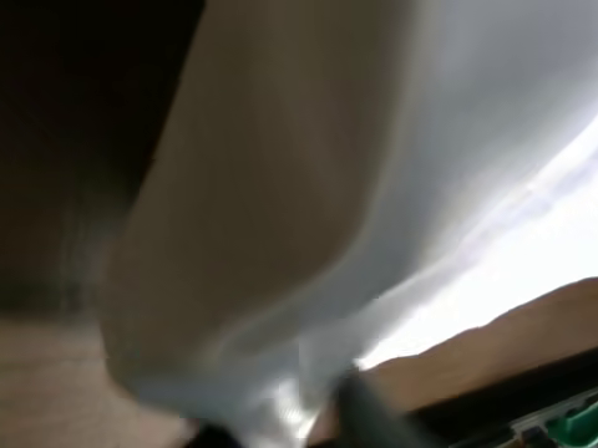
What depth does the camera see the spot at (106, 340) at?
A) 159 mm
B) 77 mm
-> B)
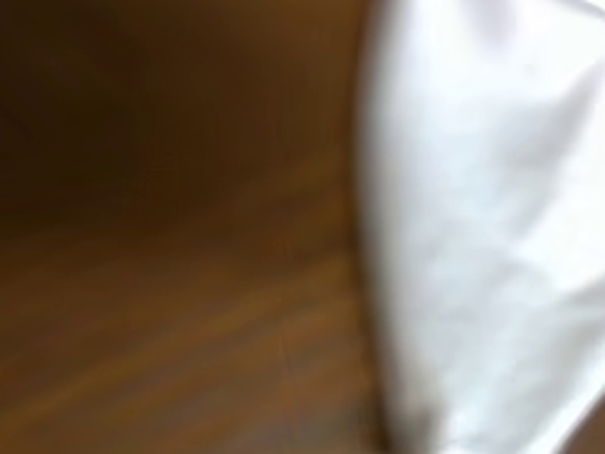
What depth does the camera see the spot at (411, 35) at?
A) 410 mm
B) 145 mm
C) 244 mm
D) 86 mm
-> C)
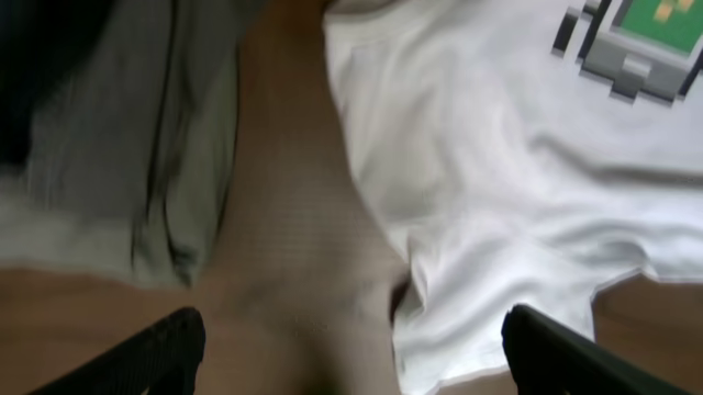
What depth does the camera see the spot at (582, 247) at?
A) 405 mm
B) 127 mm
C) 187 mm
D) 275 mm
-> D)
